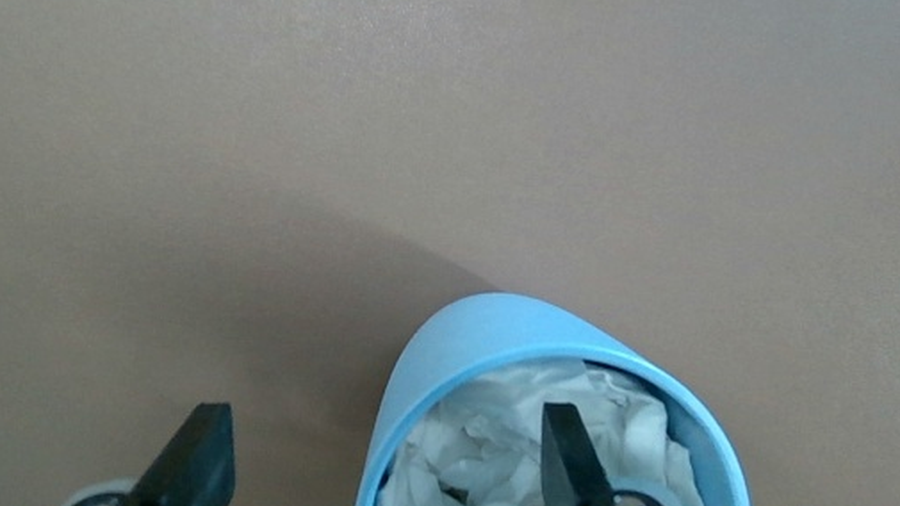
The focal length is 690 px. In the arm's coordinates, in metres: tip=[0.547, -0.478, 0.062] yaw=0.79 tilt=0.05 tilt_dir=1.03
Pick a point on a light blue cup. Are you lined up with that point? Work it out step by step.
Light blue cup: at (489, 344)
Spot straight below the gripper: (386, 430)
Offset right in the image ~ 0.024 m
Offset up in the image ~ 0.023 m
Image right, in the arm's axes = (cos(yaw), sin(yaw)) = (cos(0.79), sin(0.79)) = (0.704, 0.710)
Image up, in the arm's axes = (-sin(yaw), cos(yaw)) = (-0.710, 0.704)
Move = offset right * image right + offset up * image up = 0.024 * (0.704, 0.710) + 0.023 * (-0.710, 0.704) = (0.001, 0.033) m
New position = tip + move = (0.547, -0.478) + (0.001, 0.033) = (0.548, -0.445) m
Distance to move = sqrt(0.001**2 + 0.033**2) = 0.033 m
Lined up (within 0.02 m)? 0.033 >= 0.02, so no
